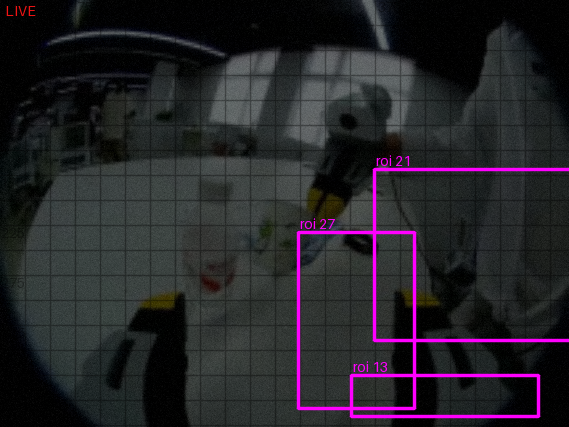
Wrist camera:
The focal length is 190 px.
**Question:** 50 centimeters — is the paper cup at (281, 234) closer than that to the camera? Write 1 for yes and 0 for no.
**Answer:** 1

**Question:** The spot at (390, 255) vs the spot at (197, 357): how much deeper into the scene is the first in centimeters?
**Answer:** 35.3 centimeters

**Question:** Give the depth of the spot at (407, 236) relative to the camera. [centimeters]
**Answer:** 69.1 centimeters

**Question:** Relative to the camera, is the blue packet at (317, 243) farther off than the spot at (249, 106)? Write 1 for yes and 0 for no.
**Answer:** 0

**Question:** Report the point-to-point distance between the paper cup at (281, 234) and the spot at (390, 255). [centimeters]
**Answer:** 43.4 centimeters

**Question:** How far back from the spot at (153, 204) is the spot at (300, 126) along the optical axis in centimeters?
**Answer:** 236.6 centimeters

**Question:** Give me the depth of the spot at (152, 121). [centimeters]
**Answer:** 108.5 centimeters

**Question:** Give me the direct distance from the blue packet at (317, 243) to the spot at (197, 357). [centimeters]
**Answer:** 34.6 centimeters

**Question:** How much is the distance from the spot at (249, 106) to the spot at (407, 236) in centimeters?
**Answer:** 357.3 centimeters

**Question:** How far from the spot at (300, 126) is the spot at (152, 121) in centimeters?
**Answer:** 218.9 centimeters

